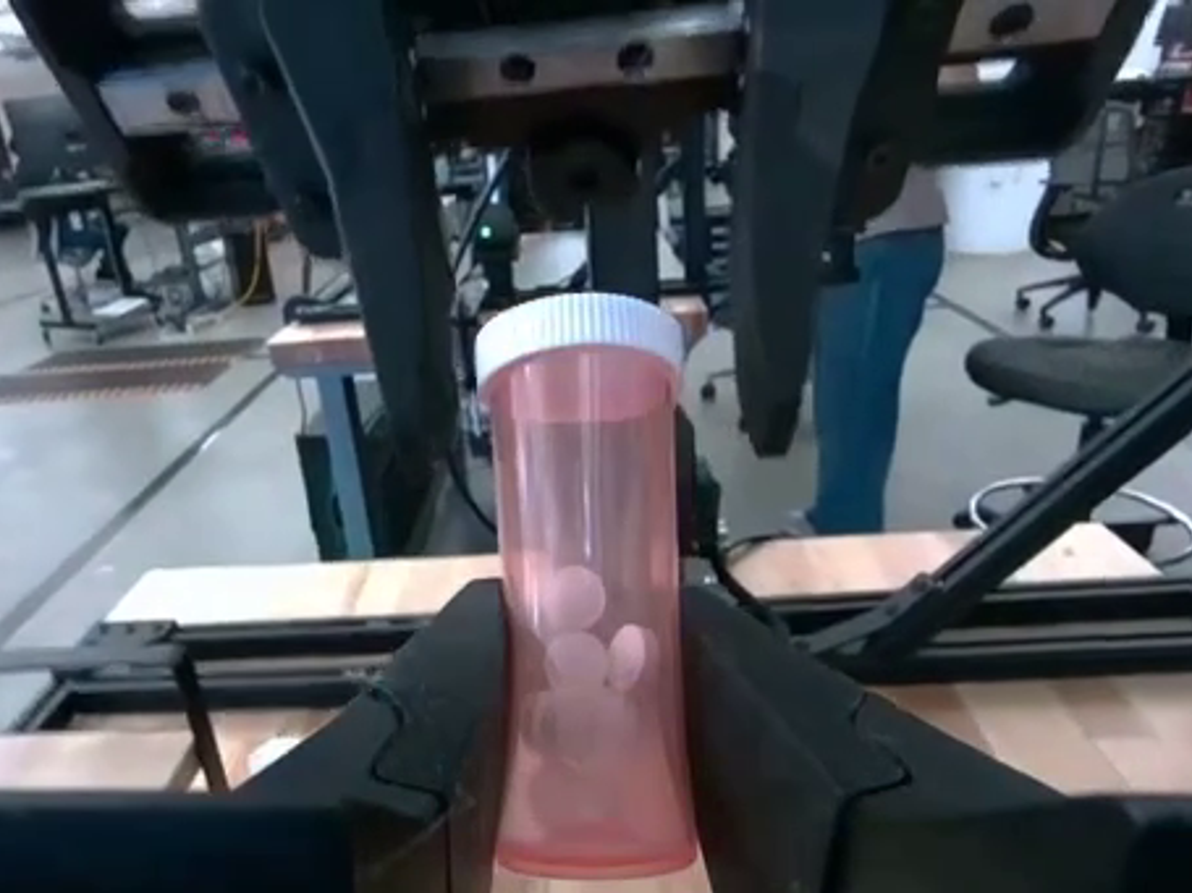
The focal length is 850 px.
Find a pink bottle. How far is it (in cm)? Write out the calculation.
Pixel: (580, 352)
Edge pixels: (578, 294), (593, 875)
Apparent span = √((593 − 578)² + (875 − 294)²) = 581 px
Real span ≈ 6.5 cm
Distance = focal length × real span ÷ apparent span = 850 × 6.5 ÷ 581 = 9.5 cm
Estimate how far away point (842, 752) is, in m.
0.065
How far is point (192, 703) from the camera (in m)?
0.285
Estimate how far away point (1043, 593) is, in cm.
52.6
